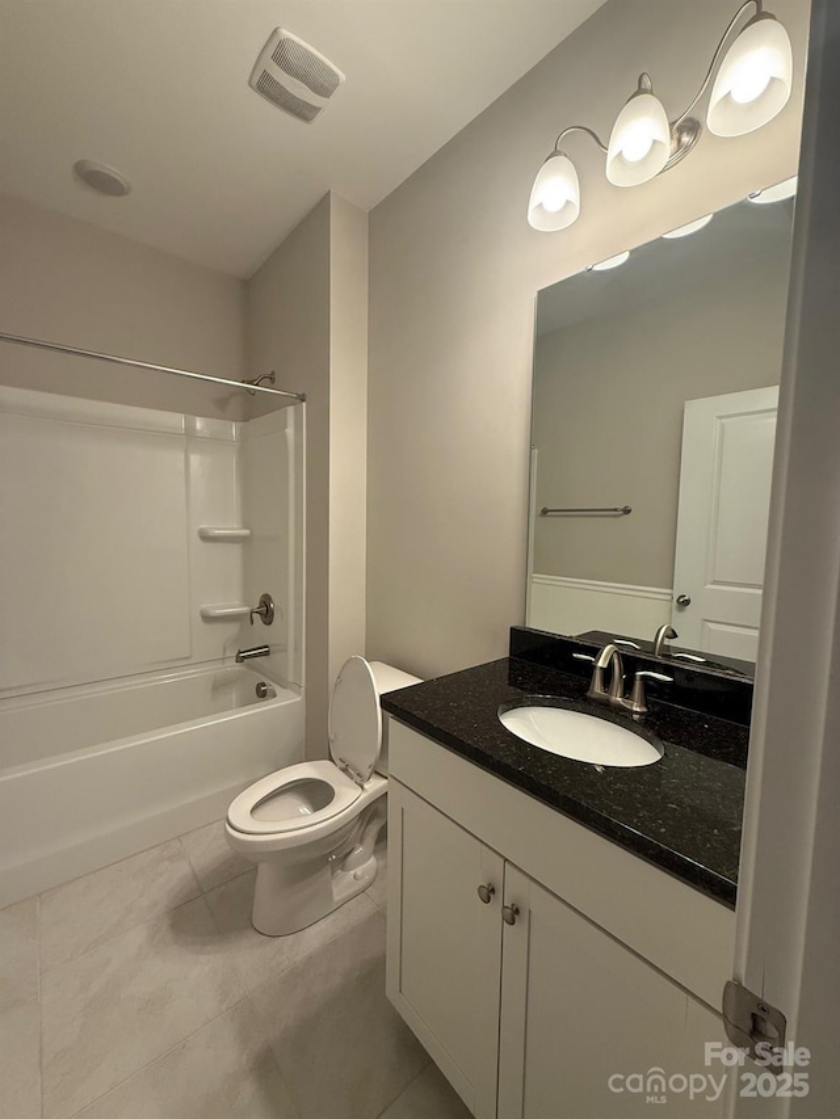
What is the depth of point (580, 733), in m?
1.088
